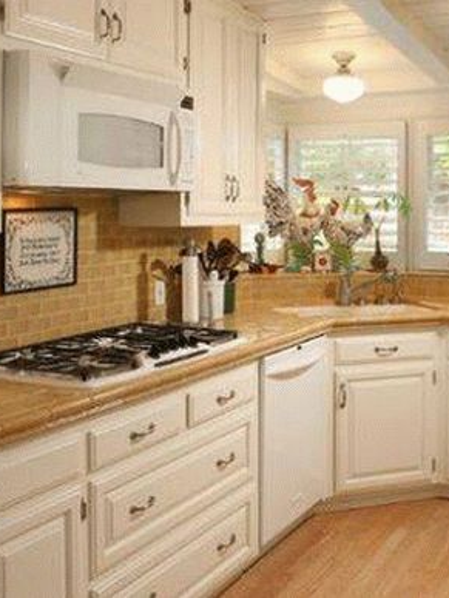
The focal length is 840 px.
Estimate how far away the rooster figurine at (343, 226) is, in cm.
432.8
